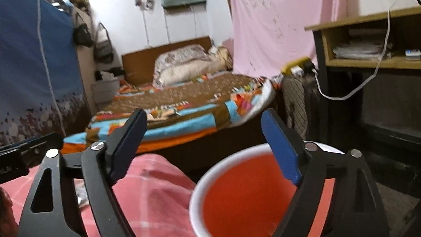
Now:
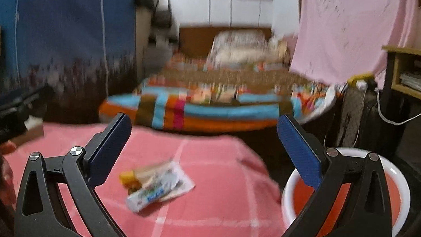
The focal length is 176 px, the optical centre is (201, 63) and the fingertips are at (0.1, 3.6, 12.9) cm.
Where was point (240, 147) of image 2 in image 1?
[156, 161]
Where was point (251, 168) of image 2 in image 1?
[157, 177]
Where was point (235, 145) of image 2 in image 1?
[151, 160]
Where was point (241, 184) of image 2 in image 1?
[136, 192]
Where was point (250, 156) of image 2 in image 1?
[163, 167]
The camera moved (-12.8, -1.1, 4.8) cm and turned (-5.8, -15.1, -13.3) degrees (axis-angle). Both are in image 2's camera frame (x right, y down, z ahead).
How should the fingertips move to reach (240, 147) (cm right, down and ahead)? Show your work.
In image 1: (156, 161)
Lens distortion: too large to triangulate
Depth by eye: about 31.6 cm
Right of the camera: about 7.7 cm
Down from the camera: about 16.7 cm
Offset = (right, down, depth) - fingertips = (7.7, 16.7, 31.6) - (0.1, 3.6, 12.9) = (7.6, 13.1, 18.7) cm
Is that point where the fingertips would close? no
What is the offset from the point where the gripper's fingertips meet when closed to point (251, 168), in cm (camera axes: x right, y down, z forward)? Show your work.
In image 1: (157, 177)
Lens distortion: too large to triangulate
Depth by eye: about 25.6 cm
Right of the camera: about 8.7 cm
Down from the camera: about 18.1 cm
Offset = (right, down, depth) - fingertips = (8.7, 18.1, 25.6) - (0.1, 3.6, 12.9) = (8.6, 14.5, 12.7) cm
Is that point where the fingertips would close? no
